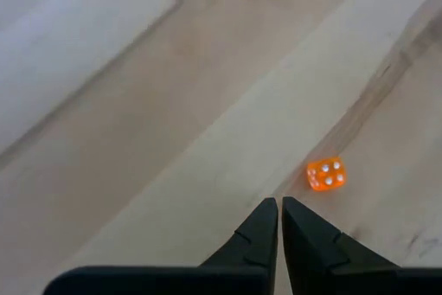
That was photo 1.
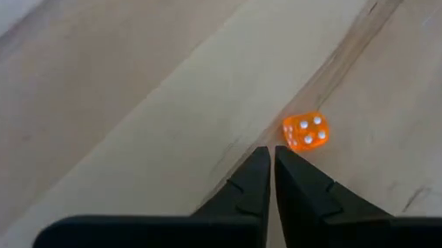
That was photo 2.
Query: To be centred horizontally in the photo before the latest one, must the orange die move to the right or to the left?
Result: left
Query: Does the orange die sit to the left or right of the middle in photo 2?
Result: right
